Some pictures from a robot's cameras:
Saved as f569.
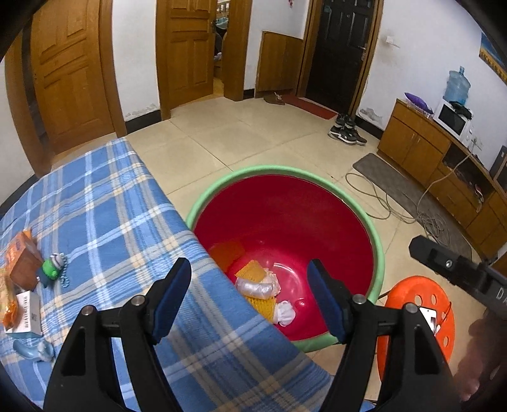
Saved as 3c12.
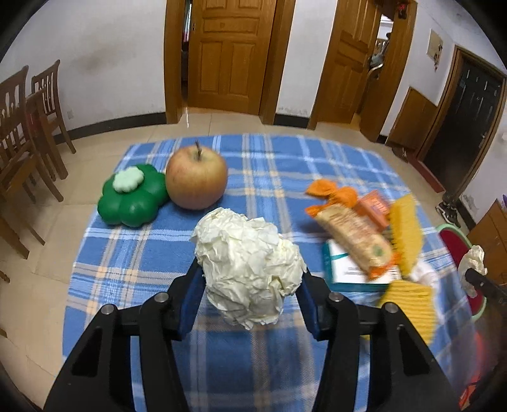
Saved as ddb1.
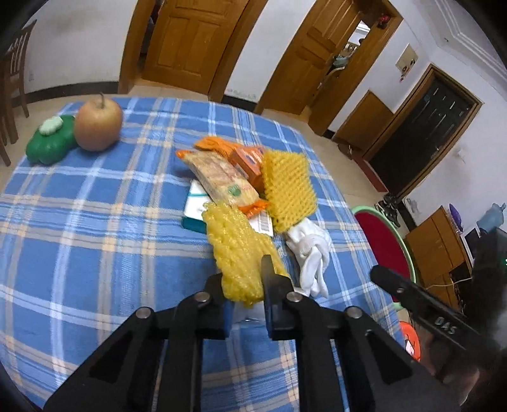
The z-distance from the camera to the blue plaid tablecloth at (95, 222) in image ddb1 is 13.8 cm.
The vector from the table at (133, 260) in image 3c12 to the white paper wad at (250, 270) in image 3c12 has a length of 13.7 cm.
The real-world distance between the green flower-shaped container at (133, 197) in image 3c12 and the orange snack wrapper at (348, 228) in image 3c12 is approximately 21.8 cm.
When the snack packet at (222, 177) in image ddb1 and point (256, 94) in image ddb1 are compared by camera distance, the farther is point (256, 94) in image ddb1.
